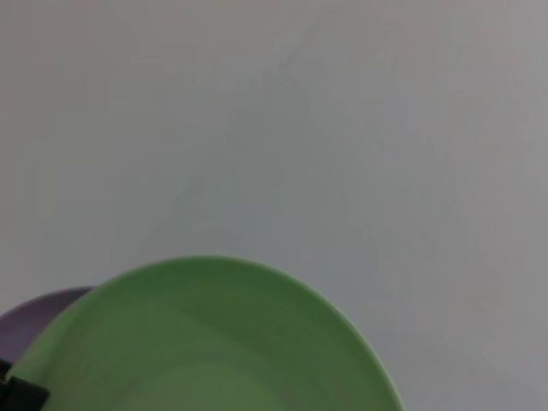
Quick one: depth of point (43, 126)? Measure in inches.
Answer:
The camera is 23.5in from point (43, 126).
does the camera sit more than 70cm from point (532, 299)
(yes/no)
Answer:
No
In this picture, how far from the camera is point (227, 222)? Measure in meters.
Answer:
I'd say 0.574m.
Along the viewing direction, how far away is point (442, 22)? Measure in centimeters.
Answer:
Close to 62.8cm.
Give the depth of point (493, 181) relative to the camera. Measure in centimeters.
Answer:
Depth: 57.3cm.
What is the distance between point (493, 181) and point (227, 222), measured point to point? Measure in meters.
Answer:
roughly 0.296m
